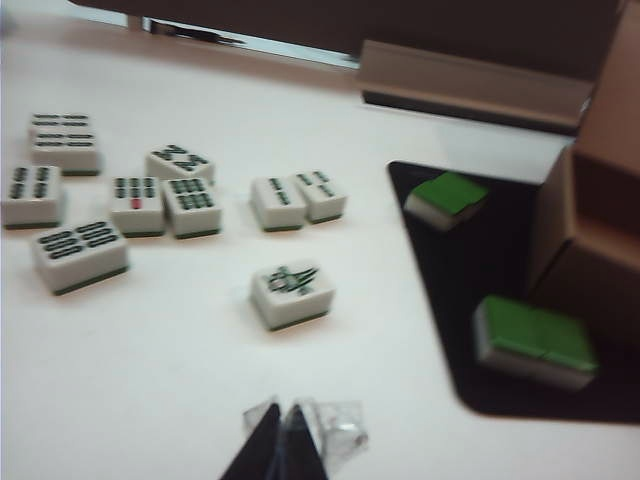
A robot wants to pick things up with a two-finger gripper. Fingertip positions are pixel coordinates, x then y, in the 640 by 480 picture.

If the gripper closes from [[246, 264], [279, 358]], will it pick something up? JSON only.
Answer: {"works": true}

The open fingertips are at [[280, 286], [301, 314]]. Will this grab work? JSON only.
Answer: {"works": false, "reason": "too_narrow"}

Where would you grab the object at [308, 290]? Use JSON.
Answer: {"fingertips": [[227, 317], [344, 284]]}

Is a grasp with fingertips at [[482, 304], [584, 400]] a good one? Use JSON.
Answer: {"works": true}

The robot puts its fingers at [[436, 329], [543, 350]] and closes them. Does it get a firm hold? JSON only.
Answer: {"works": false, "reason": "finger_hits_object"}

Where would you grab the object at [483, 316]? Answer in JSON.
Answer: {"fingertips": [[461, 338], [595, 380]]}

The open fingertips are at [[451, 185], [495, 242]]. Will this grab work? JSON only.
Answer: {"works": false, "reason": "slips"}

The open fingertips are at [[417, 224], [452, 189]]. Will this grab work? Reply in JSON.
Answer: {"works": true}

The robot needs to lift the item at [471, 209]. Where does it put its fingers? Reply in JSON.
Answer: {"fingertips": [[417, 181], [492, 230]]}

